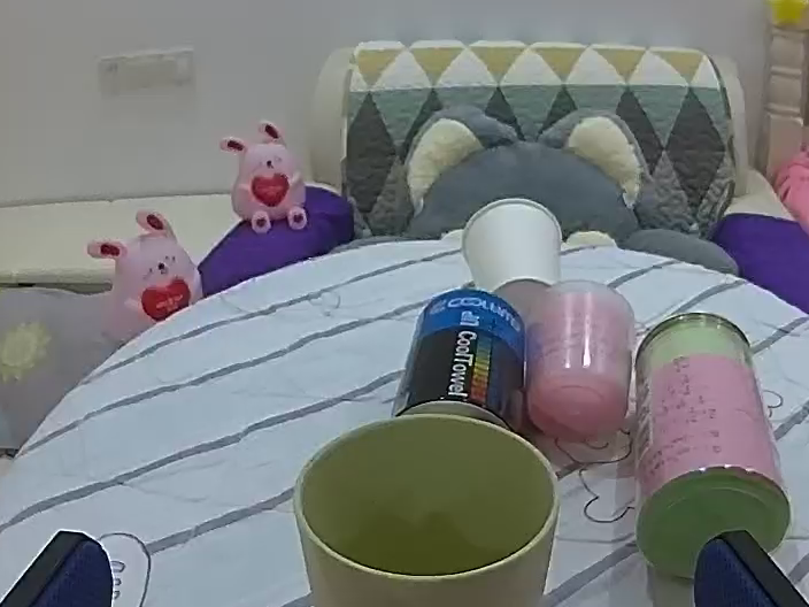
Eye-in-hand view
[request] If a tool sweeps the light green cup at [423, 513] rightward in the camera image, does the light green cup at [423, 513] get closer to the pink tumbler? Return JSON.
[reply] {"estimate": "yes"}
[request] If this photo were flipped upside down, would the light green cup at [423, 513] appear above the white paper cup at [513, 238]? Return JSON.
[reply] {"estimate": "yes"}
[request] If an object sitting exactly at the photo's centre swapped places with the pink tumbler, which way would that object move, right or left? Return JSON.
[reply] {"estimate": "right"}
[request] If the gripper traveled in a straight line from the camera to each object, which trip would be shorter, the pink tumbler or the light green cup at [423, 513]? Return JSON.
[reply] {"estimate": "the light green cup"}
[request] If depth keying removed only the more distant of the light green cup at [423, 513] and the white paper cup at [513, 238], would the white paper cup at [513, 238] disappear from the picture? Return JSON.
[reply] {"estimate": "yes"}
